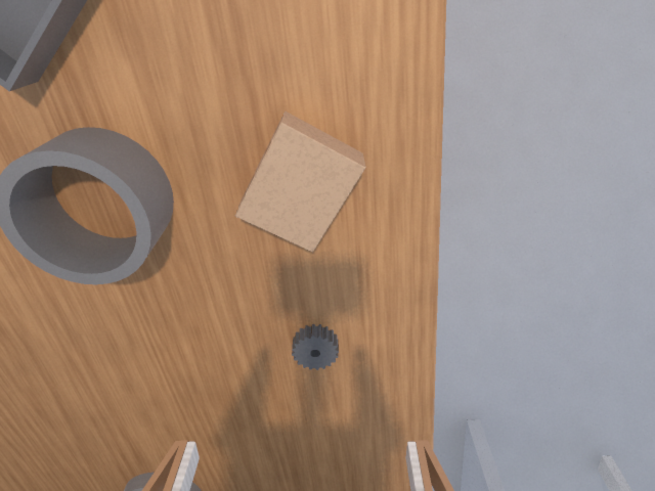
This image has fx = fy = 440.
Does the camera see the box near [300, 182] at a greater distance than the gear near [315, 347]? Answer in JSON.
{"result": false}
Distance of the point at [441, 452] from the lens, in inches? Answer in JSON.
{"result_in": 61.5}
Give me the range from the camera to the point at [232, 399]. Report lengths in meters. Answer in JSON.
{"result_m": 0.428}
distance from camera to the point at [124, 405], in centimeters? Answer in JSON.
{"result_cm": 43.3}
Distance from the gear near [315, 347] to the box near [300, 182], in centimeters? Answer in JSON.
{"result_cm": 15.6}
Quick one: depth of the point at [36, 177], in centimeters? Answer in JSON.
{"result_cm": 28.8}
